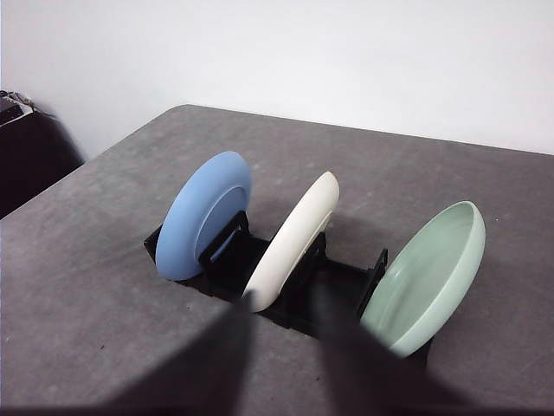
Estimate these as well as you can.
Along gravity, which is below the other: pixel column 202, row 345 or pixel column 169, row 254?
Pixel column 169, row 254
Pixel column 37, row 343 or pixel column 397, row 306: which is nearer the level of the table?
Pixel column 37, row 343
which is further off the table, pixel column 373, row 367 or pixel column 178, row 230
Pixel column 373, row 367
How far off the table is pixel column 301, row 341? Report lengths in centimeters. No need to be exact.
0 cm
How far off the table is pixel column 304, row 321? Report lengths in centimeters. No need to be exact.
2 cm
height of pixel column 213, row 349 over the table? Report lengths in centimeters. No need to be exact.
37 cm
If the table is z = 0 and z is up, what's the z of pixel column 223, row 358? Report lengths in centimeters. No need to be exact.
37 cm
